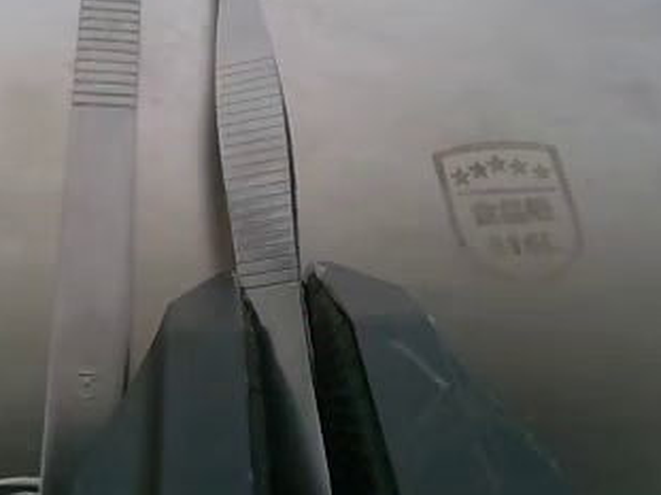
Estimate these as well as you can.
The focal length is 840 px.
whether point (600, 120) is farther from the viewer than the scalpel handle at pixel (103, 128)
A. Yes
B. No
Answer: A
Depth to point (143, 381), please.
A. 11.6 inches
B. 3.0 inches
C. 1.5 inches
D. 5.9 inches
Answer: B
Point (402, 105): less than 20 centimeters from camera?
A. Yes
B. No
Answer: A
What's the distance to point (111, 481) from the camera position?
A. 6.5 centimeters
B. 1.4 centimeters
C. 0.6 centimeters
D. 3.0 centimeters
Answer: A
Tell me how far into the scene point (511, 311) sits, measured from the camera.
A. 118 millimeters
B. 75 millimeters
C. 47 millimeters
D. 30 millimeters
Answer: A
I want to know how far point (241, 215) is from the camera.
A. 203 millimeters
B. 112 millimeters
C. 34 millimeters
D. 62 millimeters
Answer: B
